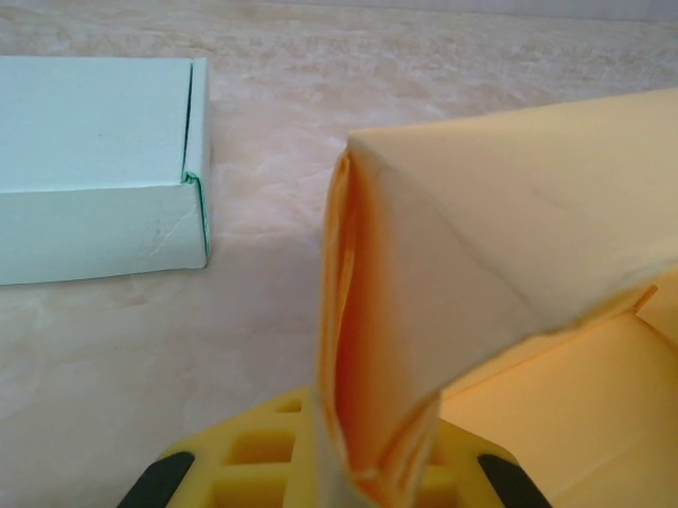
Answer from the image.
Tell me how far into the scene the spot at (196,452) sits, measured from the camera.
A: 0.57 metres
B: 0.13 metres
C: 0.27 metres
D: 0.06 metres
D: 0.06 metres
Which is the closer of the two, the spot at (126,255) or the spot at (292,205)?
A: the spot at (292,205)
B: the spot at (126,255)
B: the spot at (126,255)
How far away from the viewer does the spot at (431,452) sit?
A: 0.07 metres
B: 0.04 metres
A: 0.07 metres
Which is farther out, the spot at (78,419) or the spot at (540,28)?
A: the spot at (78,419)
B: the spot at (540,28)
B: the spot at (540,28)
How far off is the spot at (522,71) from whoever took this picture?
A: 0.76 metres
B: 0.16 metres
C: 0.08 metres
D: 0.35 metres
D: 0.35 metres
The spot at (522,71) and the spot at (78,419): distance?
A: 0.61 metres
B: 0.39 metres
B: 0.39 metres
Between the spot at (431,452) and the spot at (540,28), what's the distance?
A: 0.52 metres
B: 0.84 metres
A: 0.52 metres
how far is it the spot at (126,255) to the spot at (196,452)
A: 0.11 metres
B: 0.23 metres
A: 0.11 metres
